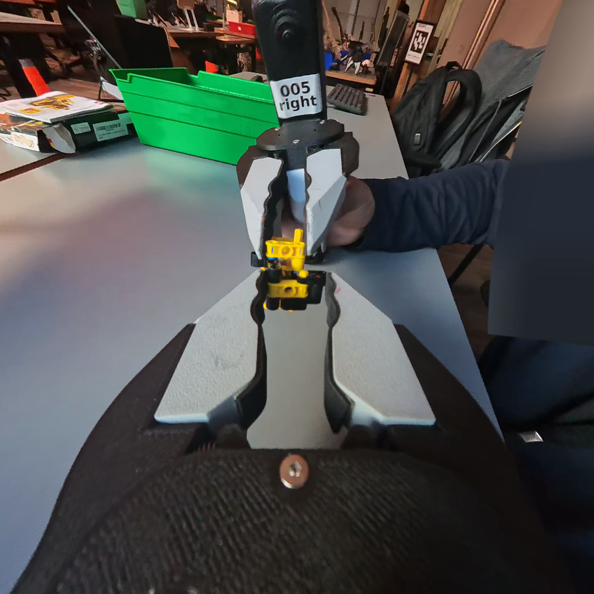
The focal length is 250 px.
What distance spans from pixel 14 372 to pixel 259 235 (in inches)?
7.51

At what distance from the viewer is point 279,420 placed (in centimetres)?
16.8

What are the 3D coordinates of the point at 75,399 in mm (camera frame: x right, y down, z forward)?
(-143, 66, 161)

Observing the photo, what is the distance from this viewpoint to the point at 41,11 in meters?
3.29

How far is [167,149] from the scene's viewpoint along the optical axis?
46.4cm

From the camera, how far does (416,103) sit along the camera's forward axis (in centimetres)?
91.2

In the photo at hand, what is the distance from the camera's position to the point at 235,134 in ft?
1.34

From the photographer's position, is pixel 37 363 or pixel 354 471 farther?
pixel 37 363

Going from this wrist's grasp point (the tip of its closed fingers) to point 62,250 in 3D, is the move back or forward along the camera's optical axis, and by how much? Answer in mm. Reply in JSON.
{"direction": "forward", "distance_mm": 99}

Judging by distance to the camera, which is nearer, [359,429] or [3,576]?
[359,429]

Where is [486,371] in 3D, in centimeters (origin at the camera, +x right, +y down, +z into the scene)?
(22.4, 8.8, 29.5)

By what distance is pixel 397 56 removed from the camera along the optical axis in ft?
9.24

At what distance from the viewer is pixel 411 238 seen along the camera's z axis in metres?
0.31

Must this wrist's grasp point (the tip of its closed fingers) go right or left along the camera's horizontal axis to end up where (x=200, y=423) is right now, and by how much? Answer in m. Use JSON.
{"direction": "left", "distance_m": 0.024}

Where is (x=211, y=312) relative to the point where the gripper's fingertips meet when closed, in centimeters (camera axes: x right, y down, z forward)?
(-3.4, 2.1, -5.4)

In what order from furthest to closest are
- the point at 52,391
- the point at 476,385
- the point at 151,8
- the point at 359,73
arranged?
the point at 151,8, the point at 359,73, the point at 476,385, the point at 52,391

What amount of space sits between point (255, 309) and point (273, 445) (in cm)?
10.4

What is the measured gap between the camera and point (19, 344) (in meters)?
0.18

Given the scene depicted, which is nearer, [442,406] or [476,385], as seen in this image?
[442,406]

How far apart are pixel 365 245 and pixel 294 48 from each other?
0.623 feet

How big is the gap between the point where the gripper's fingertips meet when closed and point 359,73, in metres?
2.87

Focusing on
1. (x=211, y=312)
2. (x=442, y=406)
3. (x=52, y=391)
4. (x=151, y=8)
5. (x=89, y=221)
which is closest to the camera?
(x=442, y=406)

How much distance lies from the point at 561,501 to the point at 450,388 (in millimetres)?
237

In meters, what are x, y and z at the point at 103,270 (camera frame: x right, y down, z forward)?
(-0.186, -0.025, 0.240)

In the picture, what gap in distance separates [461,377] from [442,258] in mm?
1671

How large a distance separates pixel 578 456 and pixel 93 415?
342 millimetres

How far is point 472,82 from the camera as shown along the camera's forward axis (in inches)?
32.69
